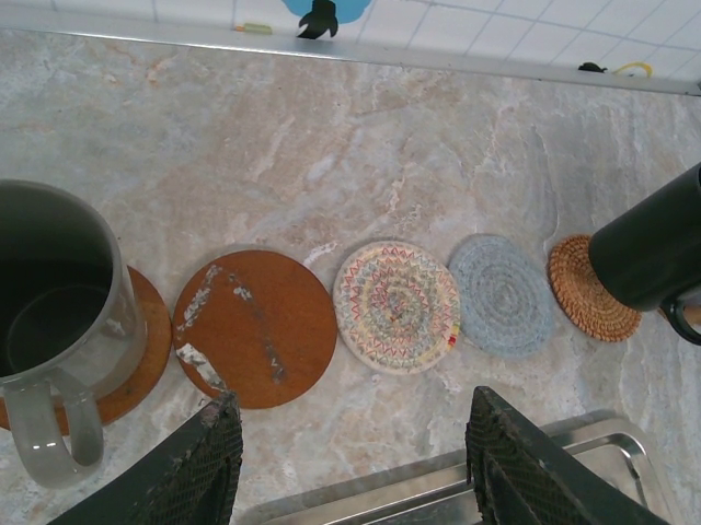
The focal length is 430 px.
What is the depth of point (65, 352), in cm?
15.2
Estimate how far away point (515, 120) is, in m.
0.465
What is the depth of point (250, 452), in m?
0.270
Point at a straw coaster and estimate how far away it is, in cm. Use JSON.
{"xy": [581, 289], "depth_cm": 39.8}
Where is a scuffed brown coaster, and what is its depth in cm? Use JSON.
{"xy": [257, 329], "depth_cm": 28.8}
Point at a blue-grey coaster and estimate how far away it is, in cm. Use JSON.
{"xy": [501, 294], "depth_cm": 36.7}
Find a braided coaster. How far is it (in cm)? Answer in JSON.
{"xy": [397, 307], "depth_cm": 33.1}
